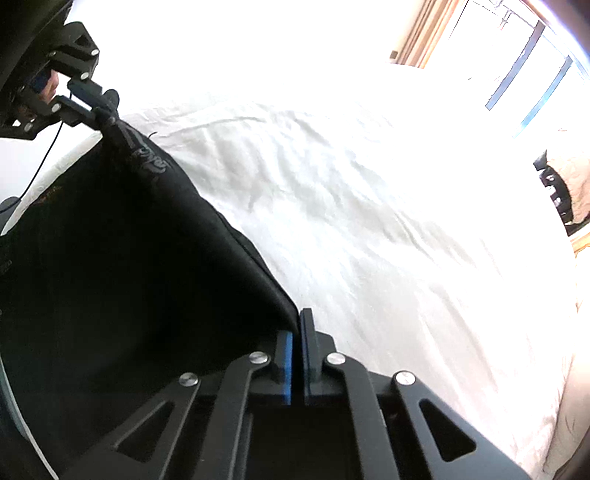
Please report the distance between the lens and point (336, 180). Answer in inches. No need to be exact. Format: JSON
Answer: {"result_in": 9}
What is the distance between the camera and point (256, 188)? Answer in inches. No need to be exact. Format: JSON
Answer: {"result_in": 9}
